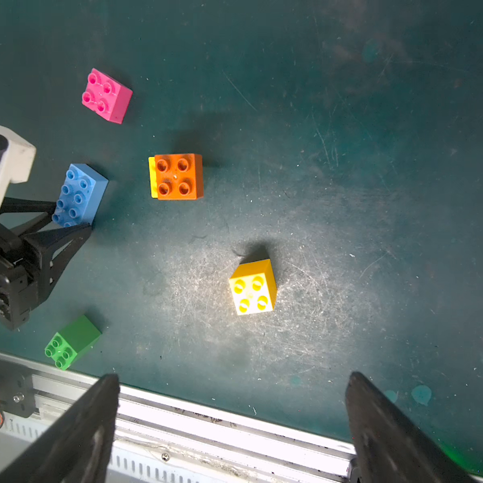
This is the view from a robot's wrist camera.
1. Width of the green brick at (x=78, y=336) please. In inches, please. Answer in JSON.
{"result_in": 1.4}
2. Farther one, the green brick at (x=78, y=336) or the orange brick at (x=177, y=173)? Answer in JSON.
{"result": "green brick"}
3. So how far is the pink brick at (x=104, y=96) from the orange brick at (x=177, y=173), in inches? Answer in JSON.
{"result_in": 4.5}
